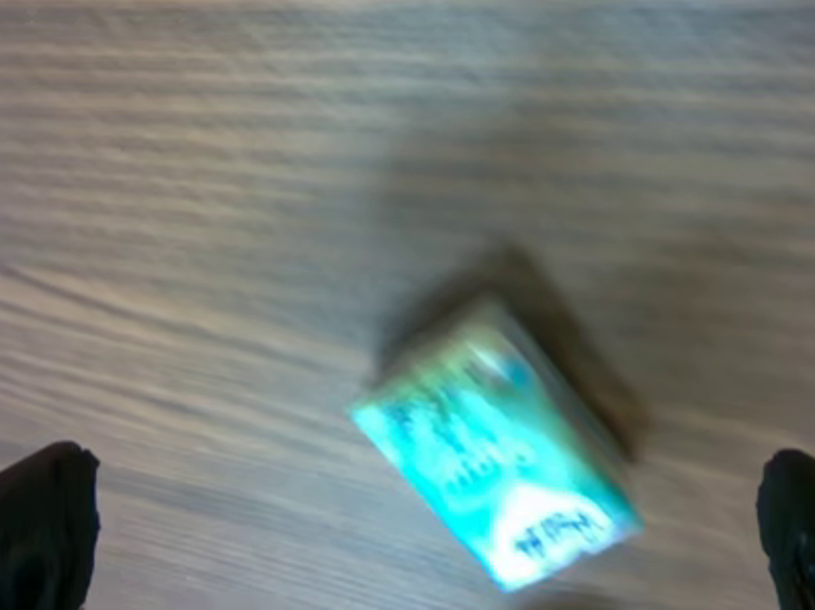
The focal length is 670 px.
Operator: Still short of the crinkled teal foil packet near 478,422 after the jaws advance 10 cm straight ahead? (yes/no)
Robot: no
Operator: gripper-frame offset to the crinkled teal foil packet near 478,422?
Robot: right 0.9 cm / down 4.7 cm / forward 6.9 cm
